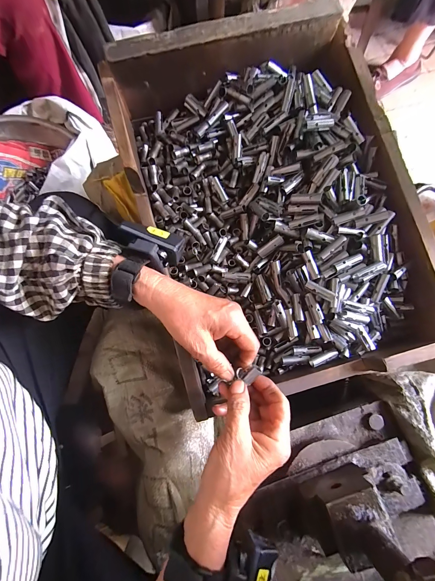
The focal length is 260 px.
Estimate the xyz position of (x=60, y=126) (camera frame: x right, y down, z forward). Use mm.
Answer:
(-385, -396, 664)

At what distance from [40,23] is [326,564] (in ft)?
3.40

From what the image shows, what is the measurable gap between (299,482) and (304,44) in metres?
0.56

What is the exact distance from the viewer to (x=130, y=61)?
1.086 ft

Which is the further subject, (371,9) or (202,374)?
(371,9)

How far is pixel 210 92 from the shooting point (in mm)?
389

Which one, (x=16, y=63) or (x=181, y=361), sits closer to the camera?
(x=181, y=361)

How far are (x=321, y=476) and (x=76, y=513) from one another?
0.40 metres

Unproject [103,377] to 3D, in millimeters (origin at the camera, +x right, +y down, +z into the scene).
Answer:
(-161, 125, 360)

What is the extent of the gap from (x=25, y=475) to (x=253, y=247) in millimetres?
367

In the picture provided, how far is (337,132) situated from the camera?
34.3cm

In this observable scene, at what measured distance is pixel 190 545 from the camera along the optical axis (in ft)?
0.71

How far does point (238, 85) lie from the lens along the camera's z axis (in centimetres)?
36.4

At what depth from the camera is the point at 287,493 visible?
11.21 inches

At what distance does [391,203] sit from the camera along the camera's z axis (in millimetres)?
335

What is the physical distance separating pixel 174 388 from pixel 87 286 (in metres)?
0.19

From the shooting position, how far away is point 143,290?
10.24 inches

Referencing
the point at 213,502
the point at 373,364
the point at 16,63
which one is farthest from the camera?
the point at 16,63

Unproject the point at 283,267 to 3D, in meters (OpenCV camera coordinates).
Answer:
(0.089, -0.029, 0.351)

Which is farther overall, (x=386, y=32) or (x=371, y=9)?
(x=386, y=32)

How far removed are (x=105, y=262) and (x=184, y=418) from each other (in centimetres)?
23.2

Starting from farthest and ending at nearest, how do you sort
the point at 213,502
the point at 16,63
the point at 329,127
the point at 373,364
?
the point at 16,63, the point at 329,127, the point at 373,364, the point at 213,502

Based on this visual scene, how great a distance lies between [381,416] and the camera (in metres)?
0.32
